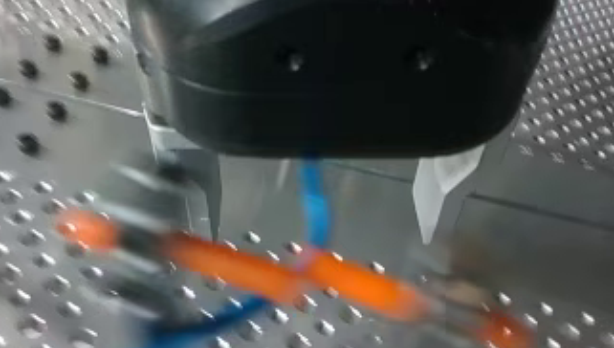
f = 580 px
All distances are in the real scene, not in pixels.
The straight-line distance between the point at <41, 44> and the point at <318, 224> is 0.207 m.
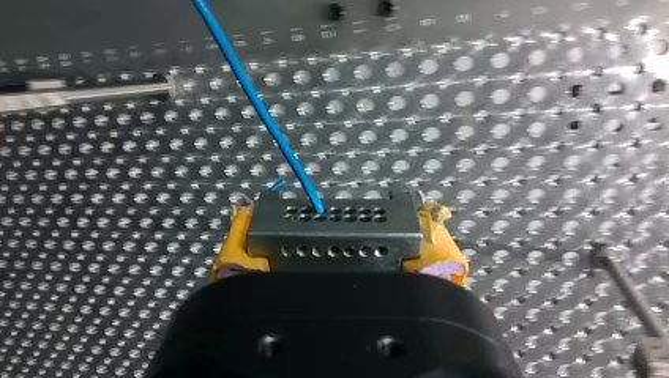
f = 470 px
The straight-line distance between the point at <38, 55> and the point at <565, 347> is 0.443 m.
